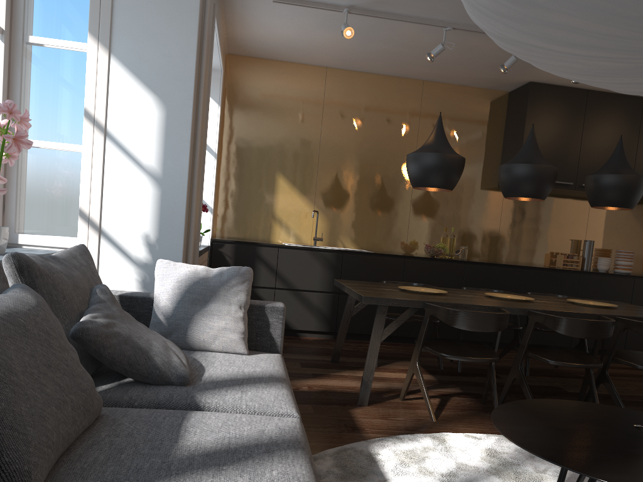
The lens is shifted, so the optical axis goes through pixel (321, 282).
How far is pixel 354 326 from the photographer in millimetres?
5500

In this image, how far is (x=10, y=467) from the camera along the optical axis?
1.05 meters

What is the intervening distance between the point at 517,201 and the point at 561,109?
1.07 m

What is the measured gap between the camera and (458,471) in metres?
2.53

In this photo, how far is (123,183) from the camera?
9.95 ft

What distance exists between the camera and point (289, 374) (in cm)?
401

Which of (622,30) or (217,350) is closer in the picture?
(622,30)

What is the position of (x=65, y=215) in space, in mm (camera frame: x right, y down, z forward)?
(-9146, -2402, 19847)

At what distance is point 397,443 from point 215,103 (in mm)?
3834

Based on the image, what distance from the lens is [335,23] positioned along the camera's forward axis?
4.66 meters

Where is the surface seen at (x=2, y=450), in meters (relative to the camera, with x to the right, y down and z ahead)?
(-0.60, 0.32, 1.04)

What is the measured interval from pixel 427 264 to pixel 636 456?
3.99 metres

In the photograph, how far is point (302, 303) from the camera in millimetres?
5407

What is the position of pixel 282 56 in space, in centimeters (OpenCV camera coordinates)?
(-40, -231, 569)

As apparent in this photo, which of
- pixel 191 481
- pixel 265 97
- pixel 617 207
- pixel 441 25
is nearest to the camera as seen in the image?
pixel 191 481

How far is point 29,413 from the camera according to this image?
1.15 metres

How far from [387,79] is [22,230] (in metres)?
25.3

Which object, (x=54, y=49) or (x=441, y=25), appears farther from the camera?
(x=54, y=49)

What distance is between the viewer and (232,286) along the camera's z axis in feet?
8.81

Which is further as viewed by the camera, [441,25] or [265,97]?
[265,97]

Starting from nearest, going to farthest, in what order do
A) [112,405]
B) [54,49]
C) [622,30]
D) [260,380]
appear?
[622,30]
[112,405]
[260,380]
[54,49]

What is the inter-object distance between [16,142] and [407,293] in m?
2.45

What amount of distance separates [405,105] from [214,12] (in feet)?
9.06
